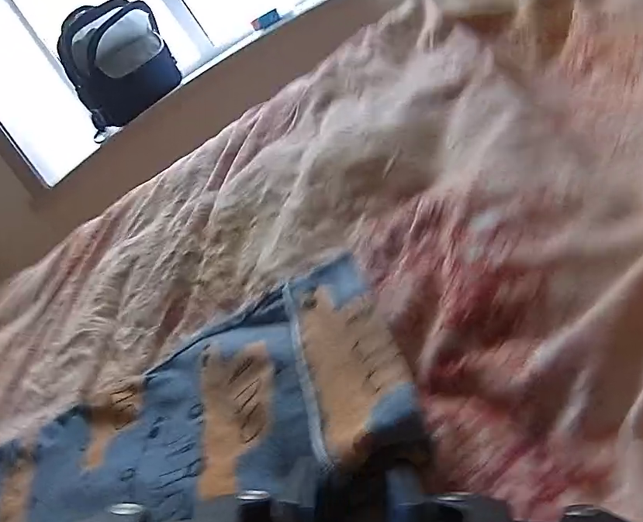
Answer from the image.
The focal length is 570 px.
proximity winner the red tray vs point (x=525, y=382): Not in the image
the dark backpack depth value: 174.4 cm
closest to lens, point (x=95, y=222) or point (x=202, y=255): Point (x=202, y=255)
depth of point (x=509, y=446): 15.8 cm
